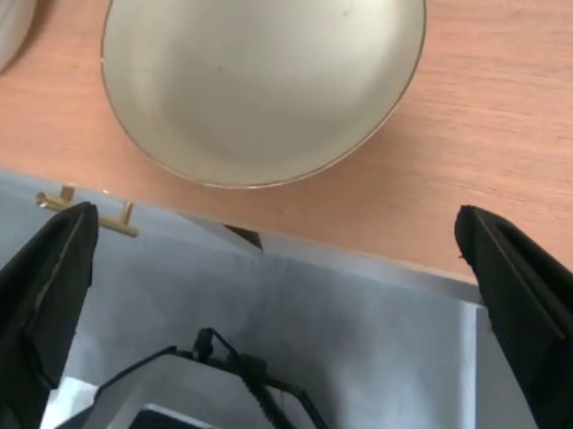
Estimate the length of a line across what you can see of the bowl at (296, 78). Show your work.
Physical size: about 14.6 cm
Edge pixels: (104, 78), (411, 78)
Size in the image = 411 - 104 = 307 px
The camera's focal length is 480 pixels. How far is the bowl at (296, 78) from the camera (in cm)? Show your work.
Distance from the camera = focal length * physical size / size in the image = 480 * 14.6 / 307 = 22.8 cm
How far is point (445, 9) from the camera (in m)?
0.236
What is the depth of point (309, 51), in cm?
24.6
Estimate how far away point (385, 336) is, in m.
0.916
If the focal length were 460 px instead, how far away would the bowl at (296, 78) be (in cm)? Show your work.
Distance from the camera = focal length * physical size / size in the image = 460 * 14.6 / 307 = 21.9 cm
